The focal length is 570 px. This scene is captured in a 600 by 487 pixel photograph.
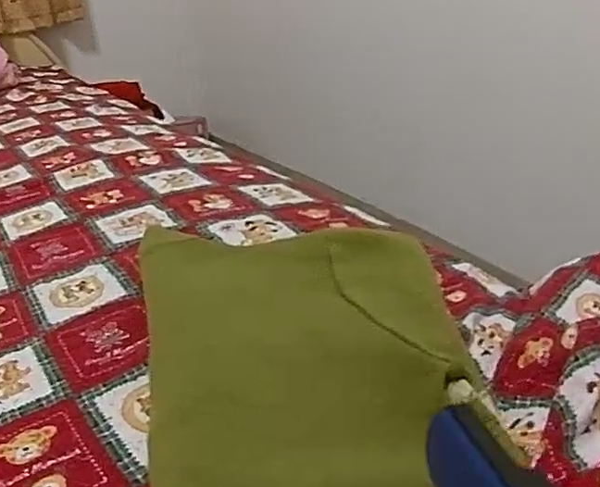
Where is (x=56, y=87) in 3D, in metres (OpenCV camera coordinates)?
(-0.622, -0.413, 1.344)

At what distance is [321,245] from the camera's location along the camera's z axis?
455mm

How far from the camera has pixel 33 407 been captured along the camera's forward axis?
349 millimetres

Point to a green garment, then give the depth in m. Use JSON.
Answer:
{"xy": [295, 392], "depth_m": 0.316}

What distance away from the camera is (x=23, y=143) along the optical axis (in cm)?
88.5

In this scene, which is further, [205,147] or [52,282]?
[205,147]

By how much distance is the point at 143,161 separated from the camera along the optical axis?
78.8cm

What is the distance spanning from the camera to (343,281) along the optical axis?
416 millimetres

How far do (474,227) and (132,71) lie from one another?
4.618 ft

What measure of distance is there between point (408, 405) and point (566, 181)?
109.1cm

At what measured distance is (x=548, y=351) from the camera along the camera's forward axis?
1.236 ft

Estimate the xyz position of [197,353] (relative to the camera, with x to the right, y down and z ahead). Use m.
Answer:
(-0.061, 0.067, 0.338)

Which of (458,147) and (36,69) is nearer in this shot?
(458,147)

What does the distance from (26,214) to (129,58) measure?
1605 mm

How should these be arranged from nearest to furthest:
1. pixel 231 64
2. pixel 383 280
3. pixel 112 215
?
pixel 383 280, pixel 112 215, pixel 231 64

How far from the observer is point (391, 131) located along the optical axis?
160.0 cm

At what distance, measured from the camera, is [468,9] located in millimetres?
1243

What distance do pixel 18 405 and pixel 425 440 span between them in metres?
0.270
